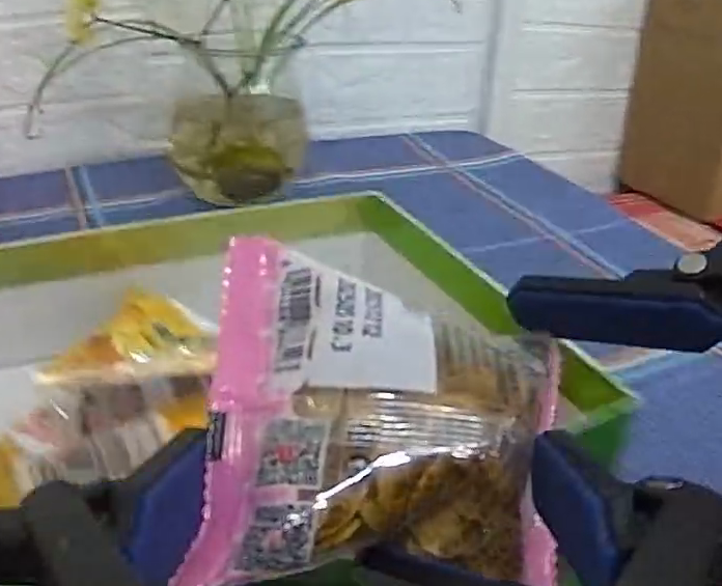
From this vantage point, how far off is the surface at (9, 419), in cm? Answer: About 33.3 cm.
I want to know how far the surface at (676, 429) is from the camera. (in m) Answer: About 0.363 m.
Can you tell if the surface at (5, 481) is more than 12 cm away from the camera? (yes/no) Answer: Yes.
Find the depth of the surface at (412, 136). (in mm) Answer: About 741 mm.
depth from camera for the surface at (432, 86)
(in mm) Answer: About 742 mm.
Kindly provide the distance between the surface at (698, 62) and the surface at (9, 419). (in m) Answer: About 0.744 m.
